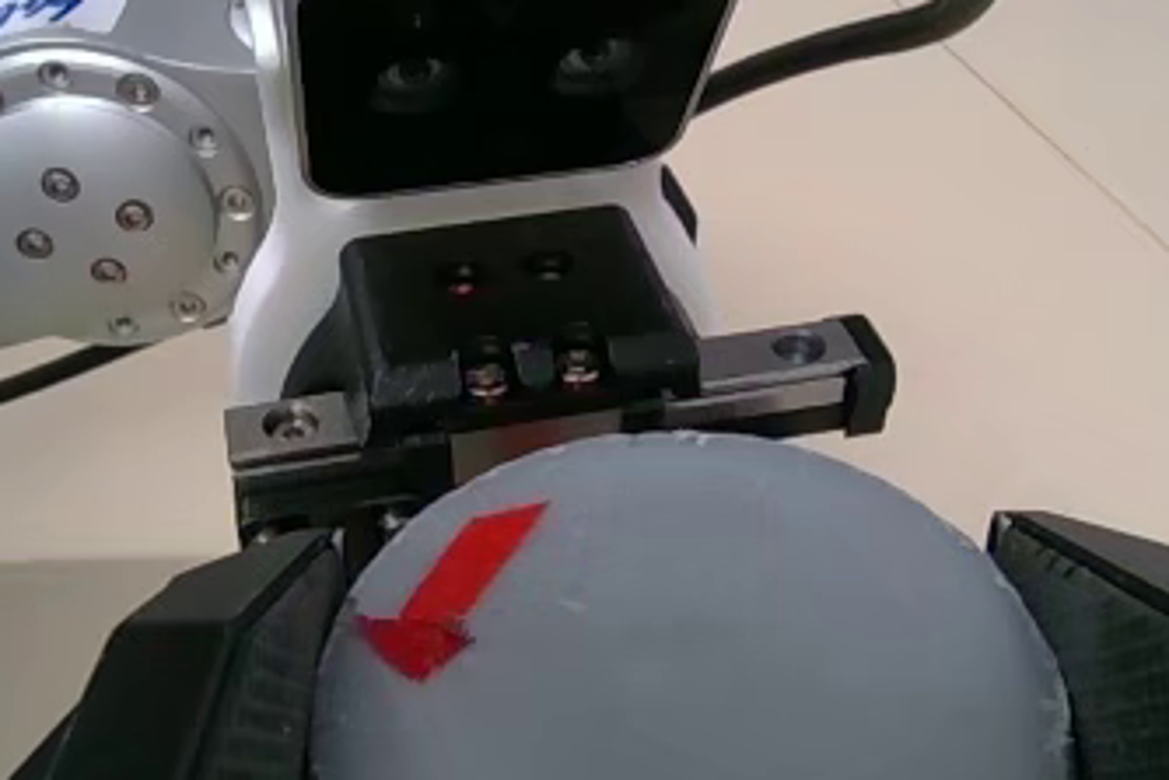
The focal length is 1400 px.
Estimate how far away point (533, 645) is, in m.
0.089
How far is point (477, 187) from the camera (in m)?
0.153
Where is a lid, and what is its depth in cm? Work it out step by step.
Position in the image: (680, 711)
Edge pixels: (316, 774), (1065, 774)
Apparent size = 1065 - 316 = 749 px
Real size ≈ 4.5 cm
Depth = focal length × real size / apparent size = 1400 × 4.5 / 749 = 8.4 cm
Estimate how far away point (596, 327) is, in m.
0.147
